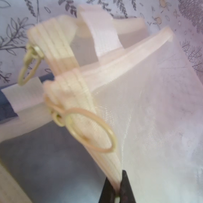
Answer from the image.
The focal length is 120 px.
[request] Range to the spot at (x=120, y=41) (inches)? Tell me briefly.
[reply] Roughly 5 inches from the viewpoint.
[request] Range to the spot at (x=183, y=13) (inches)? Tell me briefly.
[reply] Roughly 7 inches from the viewpoint.
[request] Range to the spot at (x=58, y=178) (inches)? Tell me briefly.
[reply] Roughly 4 inches from the viewpoint.
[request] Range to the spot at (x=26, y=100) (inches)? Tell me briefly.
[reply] Roughly 4 inches from the viewpoint.
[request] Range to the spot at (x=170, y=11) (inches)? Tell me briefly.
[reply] Roughly 6 inches from the viewpoint.
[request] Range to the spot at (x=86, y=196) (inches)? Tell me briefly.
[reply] Roughly 4 inches from the viewpoint.
